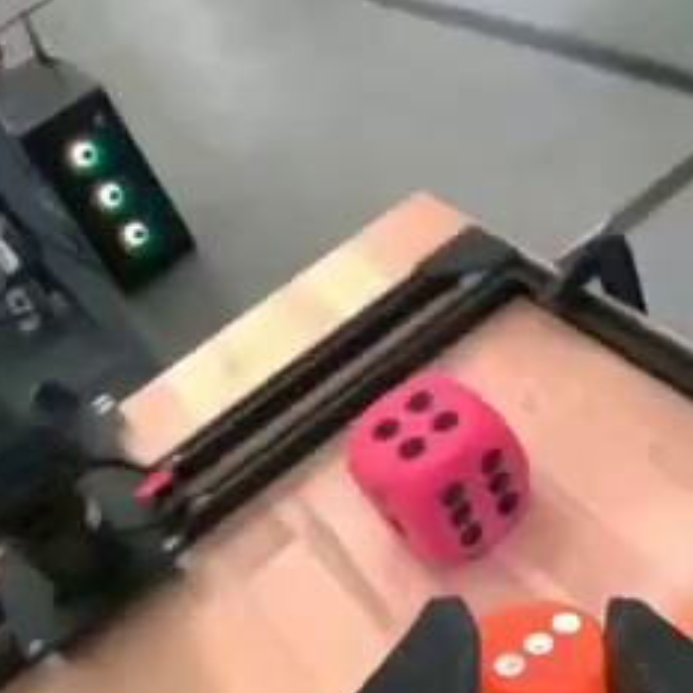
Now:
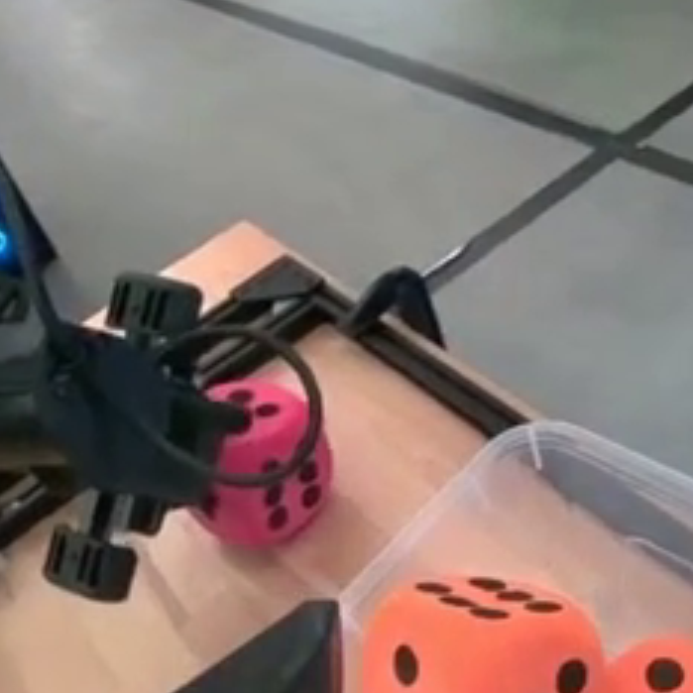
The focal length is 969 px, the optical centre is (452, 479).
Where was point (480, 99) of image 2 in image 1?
[620, 66]
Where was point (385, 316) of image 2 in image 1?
[589, 287]
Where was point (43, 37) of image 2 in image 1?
[177, 33]
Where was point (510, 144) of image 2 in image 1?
[654, 110]
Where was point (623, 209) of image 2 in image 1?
out of view
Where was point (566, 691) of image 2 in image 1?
out of view
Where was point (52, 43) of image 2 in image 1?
[185, 38]
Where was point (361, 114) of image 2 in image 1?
[496, 89]
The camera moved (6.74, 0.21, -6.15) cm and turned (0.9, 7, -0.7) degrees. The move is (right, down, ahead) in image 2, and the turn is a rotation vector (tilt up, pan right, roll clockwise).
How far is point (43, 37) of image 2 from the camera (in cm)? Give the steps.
Match in image 1: (177, 33)
Lens distortion: small
Without the rotation = (177, 33) rotated by (-0.9, -7, 0.7) degrees = (52, 28)
Shift in x = 52 − 43 = 9 px, too small to triangulate
Depth by eye ≈ 365.9 cm
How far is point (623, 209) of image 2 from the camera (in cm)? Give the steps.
Match in image 1: out of view, so can't triangulate
Depth by eye ≈ 221.9 cm
